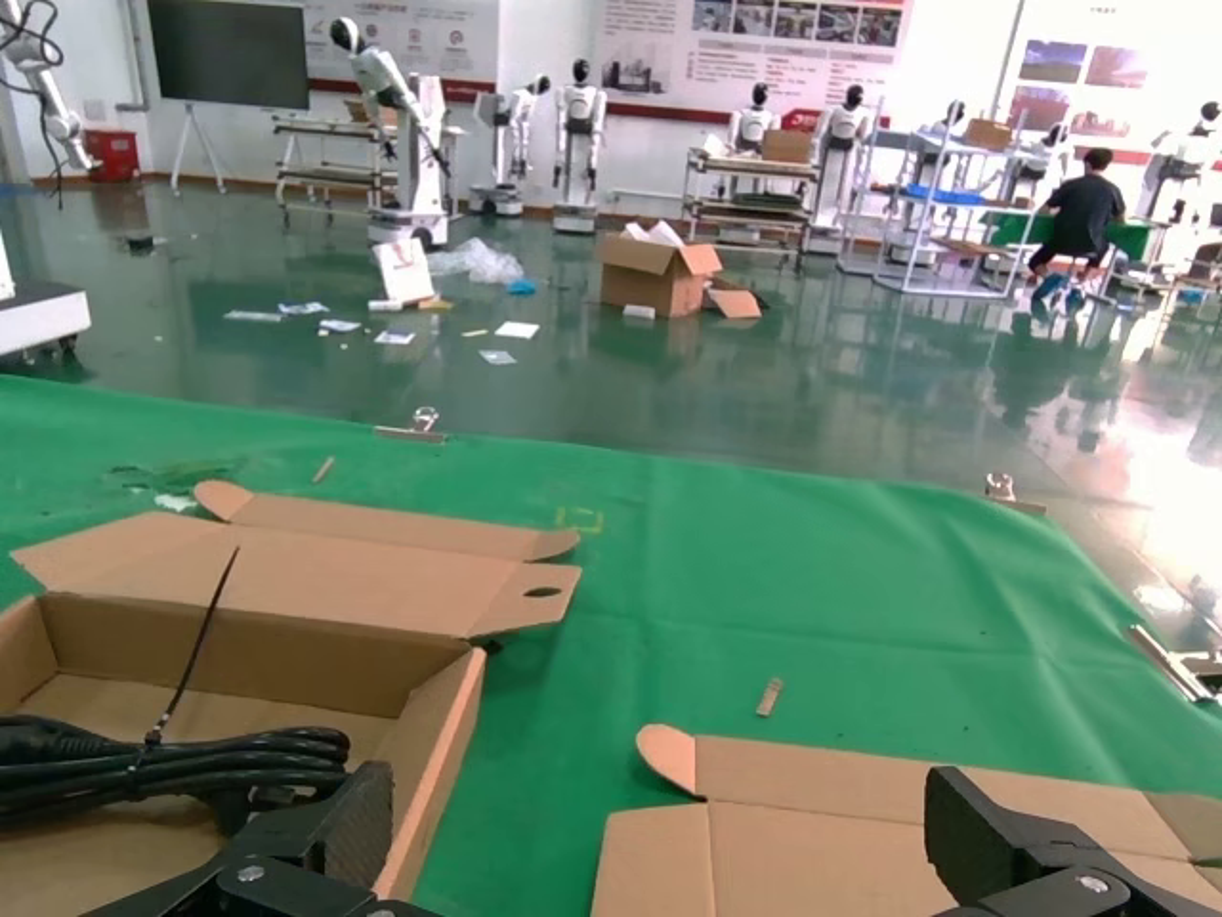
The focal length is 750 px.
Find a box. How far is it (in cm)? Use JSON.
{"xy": [652, 276], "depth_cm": 396.8}
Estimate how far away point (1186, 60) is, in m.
4.646
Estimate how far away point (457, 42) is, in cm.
541.2
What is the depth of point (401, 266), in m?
3.763
